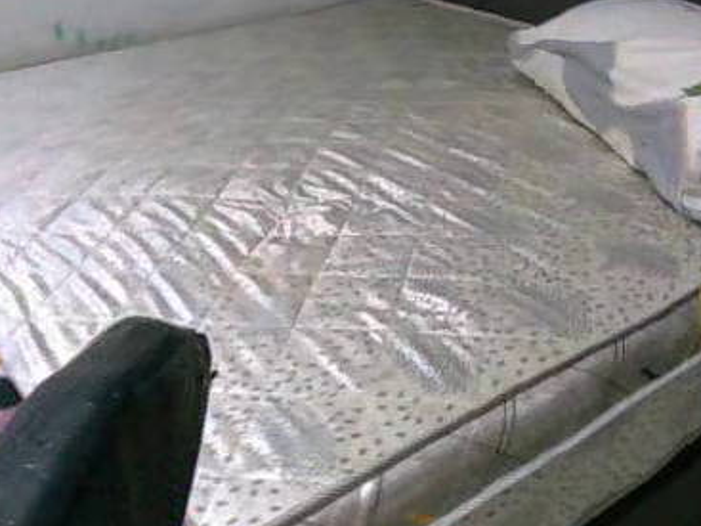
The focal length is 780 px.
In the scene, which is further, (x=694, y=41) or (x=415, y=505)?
(x=694, y=41)

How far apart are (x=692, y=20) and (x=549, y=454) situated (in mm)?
706

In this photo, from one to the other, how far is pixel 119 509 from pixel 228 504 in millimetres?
534

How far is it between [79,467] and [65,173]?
1.13 metres

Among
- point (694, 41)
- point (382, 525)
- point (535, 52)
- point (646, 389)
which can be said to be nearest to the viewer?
point (382, 525)

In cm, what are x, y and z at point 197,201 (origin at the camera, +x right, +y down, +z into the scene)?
(-19.2, -7.7, 101.5)

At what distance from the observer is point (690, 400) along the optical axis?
0.77 meters

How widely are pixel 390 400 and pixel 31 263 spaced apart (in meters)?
0.48

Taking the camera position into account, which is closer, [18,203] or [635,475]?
[635,475]

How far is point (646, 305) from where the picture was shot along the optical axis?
75.4cm

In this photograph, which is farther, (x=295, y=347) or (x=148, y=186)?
(x=148, y=186)

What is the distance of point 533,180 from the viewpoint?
100.9 cm

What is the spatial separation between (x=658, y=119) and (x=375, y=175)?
368 mm

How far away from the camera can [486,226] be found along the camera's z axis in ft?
2.98

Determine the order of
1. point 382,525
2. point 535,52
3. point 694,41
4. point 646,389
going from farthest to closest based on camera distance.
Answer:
point 535,52 → point 694,41 → point 646,389 → point 382,525

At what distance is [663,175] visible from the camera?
934mm

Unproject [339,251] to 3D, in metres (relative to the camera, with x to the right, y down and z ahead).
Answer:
(-0.011, -0.012, 0.883)

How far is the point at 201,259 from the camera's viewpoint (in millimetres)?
888

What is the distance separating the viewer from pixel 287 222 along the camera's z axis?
95.2 centimetres

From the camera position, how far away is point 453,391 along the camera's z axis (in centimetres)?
66.6

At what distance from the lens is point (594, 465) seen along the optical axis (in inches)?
27.70

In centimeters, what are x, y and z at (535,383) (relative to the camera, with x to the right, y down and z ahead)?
(16.3, 10.6, 66.7)

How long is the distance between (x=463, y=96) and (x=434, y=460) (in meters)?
0.83
